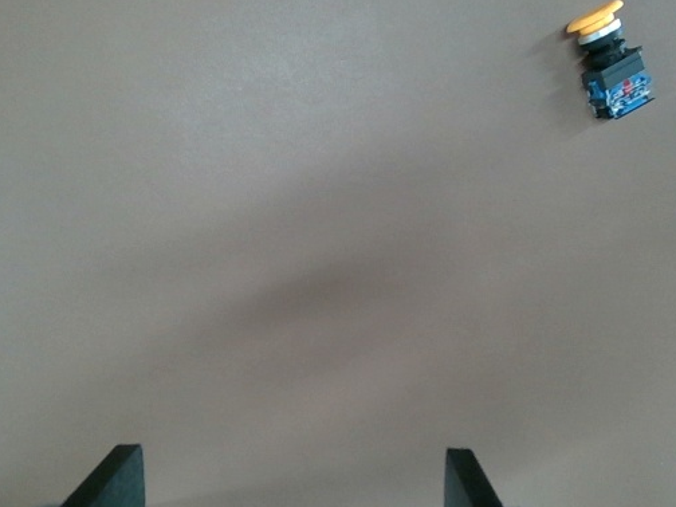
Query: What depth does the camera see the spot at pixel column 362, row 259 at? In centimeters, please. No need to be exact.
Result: The depth is 44 centimeters.
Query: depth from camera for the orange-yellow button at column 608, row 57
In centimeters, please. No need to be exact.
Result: It's 39 centimeters away.
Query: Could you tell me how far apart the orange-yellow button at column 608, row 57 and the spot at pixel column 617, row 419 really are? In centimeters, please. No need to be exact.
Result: It comes to 33 centimeters.
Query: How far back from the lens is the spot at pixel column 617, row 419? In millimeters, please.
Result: Somewhere near 496 millimeters.
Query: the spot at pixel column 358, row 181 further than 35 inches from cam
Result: No
